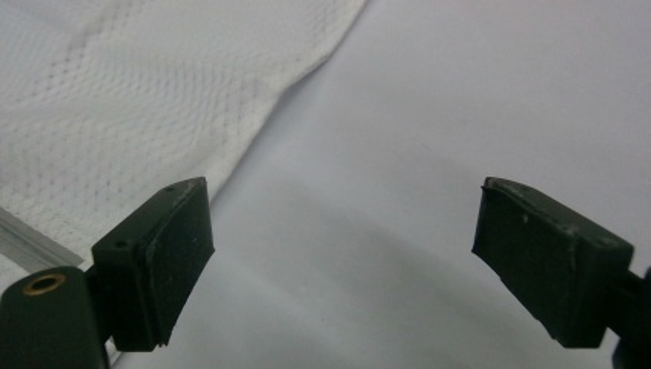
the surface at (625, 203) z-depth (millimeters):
132
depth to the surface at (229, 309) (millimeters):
126
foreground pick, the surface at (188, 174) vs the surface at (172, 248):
surface at (172, 248)
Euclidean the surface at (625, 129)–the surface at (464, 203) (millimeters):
83
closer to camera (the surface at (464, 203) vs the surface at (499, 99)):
surface at (464, 203)
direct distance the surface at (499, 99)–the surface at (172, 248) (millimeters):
158
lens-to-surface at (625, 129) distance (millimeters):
147
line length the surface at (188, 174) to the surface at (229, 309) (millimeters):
63
